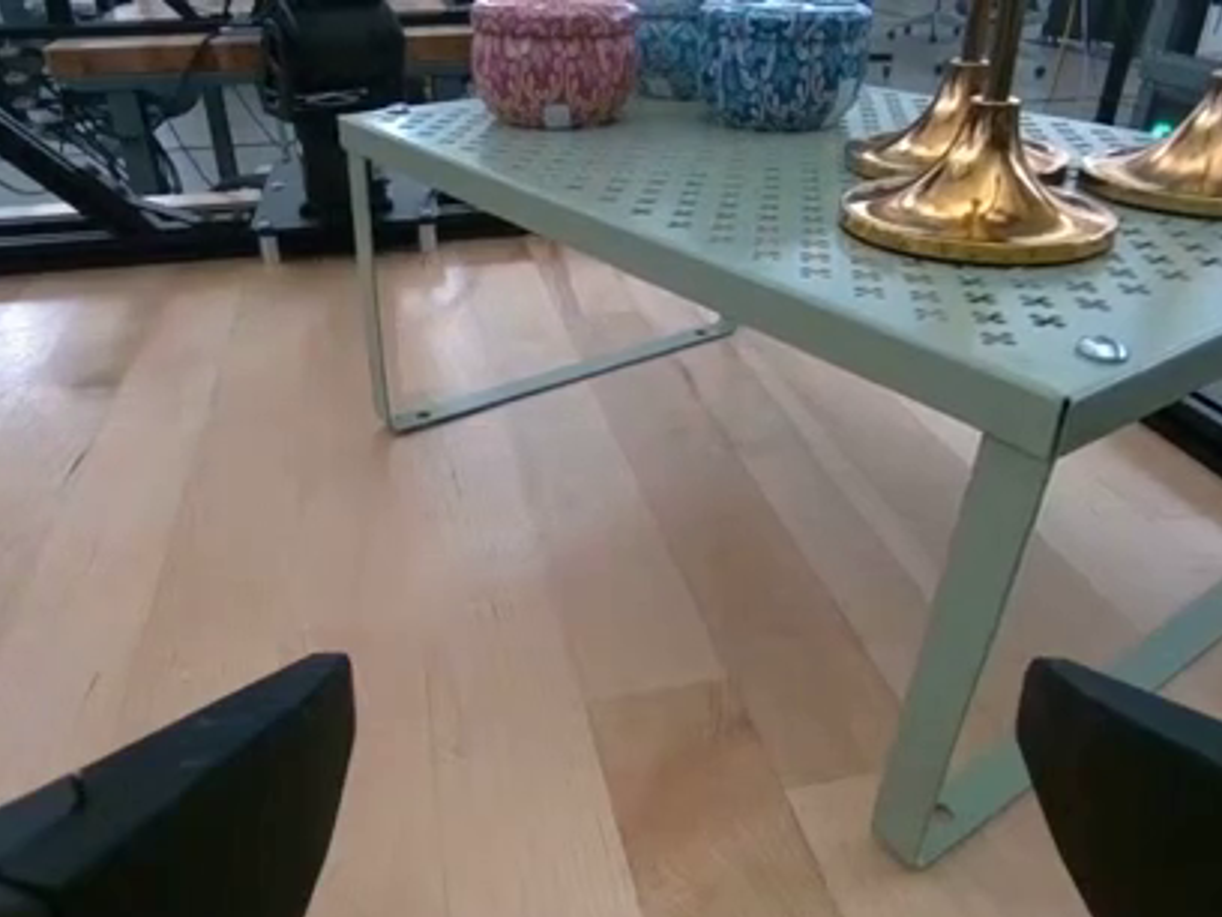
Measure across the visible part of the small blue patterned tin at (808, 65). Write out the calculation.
Physical span ≈ 5.8 cm
Opposite edges: (705, 65), (864, 65)
Span in the image = 864 - 705 = 159 px
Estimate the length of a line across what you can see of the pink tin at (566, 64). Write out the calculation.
Physical span ≈ 6.2 cm
Opposite edges: (471, 64), (636, 64)
Span in the image = 636 - 471 = 165 px
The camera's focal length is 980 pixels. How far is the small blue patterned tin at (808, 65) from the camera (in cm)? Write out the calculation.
Distance = focal length * physical span / span in the image = 980 * 5.8 / 159 = 35.7 cm
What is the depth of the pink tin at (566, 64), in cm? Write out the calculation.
Distance = focal length * physical span / span in the image = 980 * 6.2 / 165 = 36.8 cm
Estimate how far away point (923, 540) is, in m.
0.373
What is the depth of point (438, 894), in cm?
24.1
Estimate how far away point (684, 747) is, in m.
0.285
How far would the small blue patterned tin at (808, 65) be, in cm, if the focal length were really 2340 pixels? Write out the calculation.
Distance = focal length * physical span / span in the image = 2340 * 5.8 / 159 = 85.4 cm
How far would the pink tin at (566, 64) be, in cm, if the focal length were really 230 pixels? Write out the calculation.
Distance = focal length * physical span / span in the image = 230 * 6.2 / 165 = 8.6 cm
